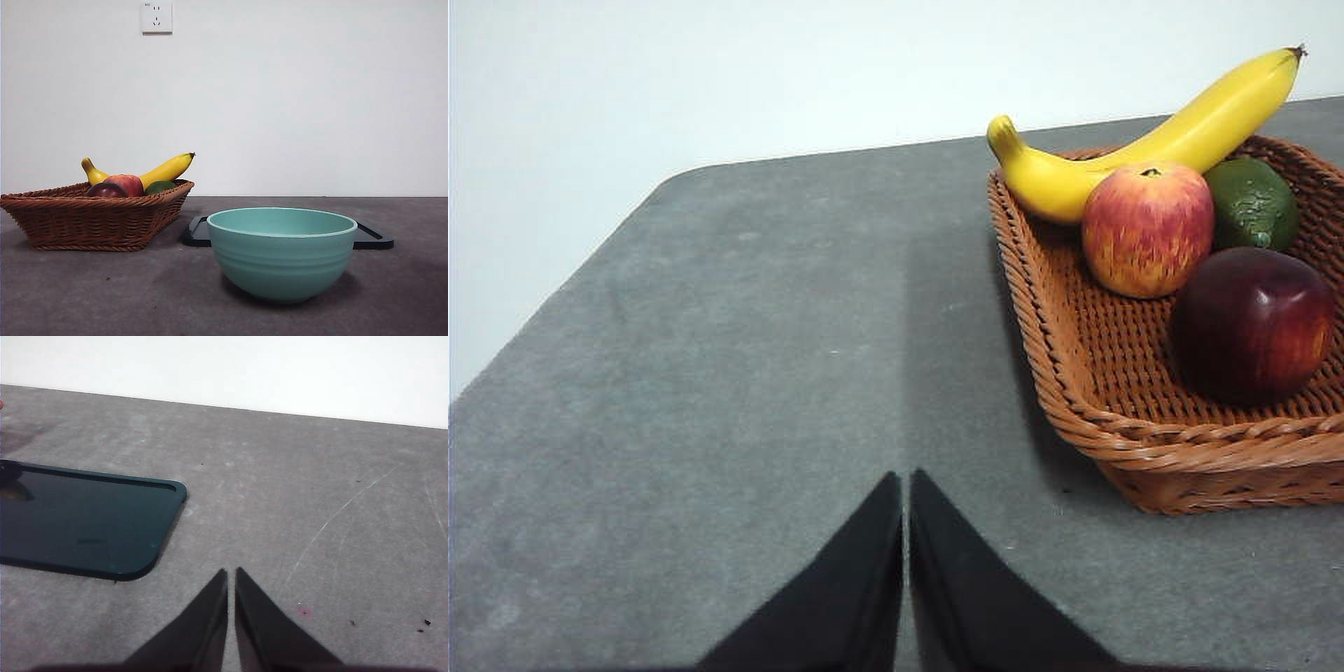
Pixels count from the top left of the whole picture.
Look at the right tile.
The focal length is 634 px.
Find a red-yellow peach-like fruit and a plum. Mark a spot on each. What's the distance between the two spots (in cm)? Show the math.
Red-yellow peach-like fruit: at (1146, 229), depth: about 33.0 cm
Plum: at (1249, 322), depth: about 25.6 cm
Difference across the image: about 5.2 cm
Depth difference = 33.0 - 25.6 = 7.4 cm
Straight-line distance = sqrt(difference across the image^2 + depth difference^2) = sqrt(5.2^2 + 7.4^2) = 9.0 cm
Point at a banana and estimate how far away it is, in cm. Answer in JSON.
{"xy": [1151, 138], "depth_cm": 39.6}
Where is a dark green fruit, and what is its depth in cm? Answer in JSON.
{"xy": [1249, 204], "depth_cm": 35.3}
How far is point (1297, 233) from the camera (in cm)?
36.1
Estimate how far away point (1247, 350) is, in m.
0.258
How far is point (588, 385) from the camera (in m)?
0.372
